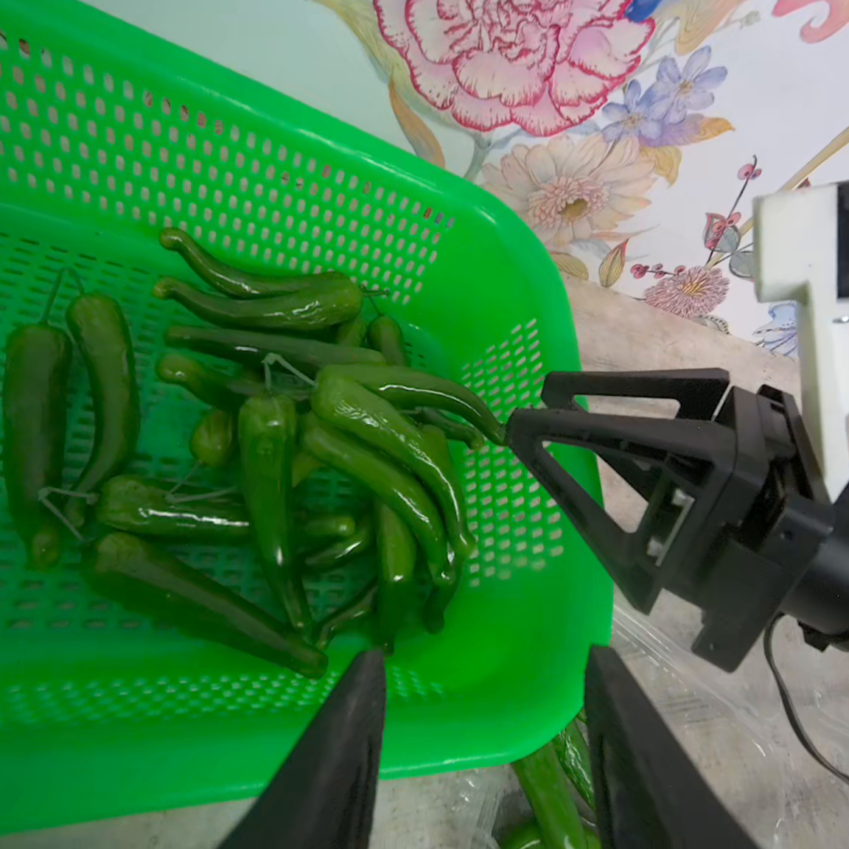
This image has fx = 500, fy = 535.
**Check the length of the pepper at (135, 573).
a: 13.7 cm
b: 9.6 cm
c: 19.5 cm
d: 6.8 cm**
b: 9.6 cm

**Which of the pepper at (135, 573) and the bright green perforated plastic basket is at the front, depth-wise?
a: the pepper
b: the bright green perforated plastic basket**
a: the pepper

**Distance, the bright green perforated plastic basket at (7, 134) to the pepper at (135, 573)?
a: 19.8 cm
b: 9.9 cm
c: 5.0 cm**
a: 19.8 cm

